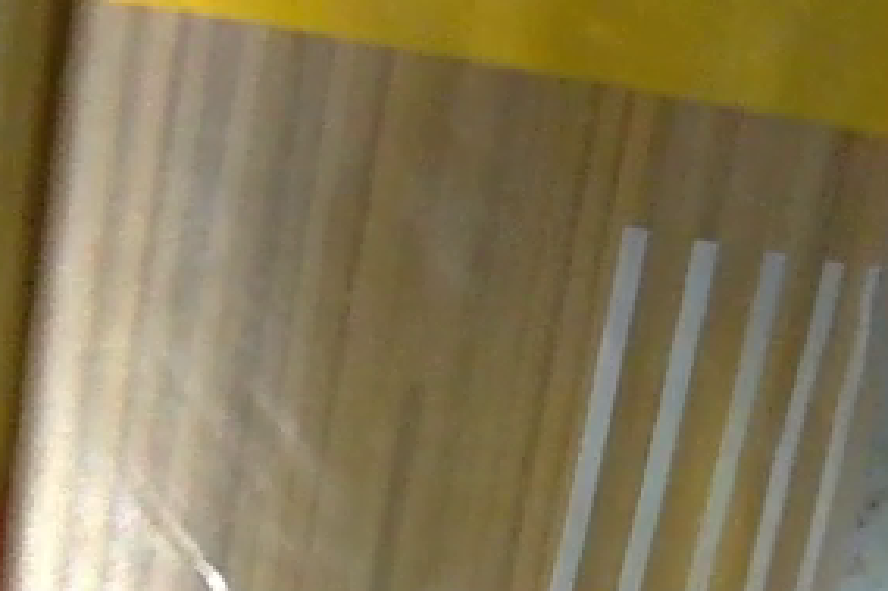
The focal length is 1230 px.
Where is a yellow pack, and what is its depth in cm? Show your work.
Pixel: (492, 423)
Endpoints: (52, 234), (867, 339)
Size in the image = sqrt((867 - 52)^2 + (339 - 234)^2) = 822 px
Actual size: about 7.2 cm
Depth = focal length * actual size / size in the image = 1230 * 7.2 / 822 = 10.8 cm
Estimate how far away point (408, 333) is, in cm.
10.1
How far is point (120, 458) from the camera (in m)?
0.109
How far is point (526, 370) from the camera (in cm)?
10.0
